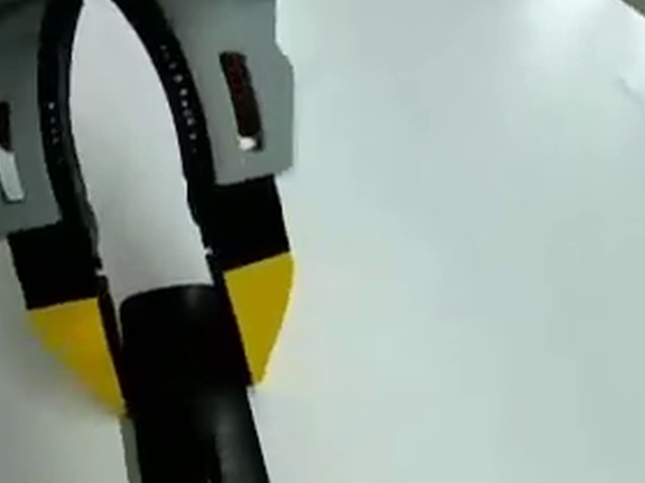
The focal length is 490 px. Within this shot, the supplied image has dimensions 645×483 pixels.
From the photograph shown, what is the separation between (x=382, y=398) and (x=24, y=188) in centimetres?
13.8

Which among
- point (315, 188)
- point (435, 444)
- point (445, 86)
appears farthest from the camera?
point (445, 86)

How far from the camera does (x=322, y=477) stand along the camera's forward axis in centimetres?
14.8

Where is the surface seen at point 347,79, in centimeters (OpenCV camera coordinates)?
(2.1, -10.8, 31.6)

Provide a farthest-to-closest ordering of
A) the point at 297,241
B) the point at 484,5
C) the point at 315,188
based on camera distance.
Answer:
the point at 484,5
the point at 315,188
the point at 297,241

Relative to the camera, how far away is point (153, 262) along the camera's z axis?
195 mm

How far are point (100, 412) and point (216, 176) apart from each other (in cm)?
9.2

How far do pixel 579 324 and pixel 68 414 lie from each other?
0.737 feet

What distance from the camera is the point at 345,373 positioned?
0.176m

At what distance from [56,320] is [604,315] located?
242 mm

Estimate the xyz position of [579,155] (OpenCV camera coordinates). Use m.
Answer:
(0.185, -0.066, 0.311)

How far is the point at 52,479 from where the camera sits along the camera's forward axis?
129 millimetres

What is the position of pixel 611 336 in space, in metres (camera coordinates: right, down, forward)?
(0.147, 0.039, 0.210)

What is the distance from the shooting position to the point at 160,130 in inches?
10.07

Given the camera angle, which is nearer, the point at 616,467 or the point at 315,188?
the point at 616,467

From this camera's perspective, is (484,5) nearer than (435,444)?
No

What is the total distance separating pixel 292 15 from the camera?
1.262 feet

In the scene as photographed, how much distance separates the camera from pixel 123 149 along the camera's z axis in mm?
242

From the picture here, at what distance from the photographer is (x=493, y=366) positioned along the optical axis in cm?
18.8

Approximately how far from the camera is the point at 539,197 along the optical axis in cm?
26.7

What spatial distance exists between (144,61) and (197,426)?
0.262m

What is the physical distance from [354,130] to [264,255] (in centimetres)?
15.3
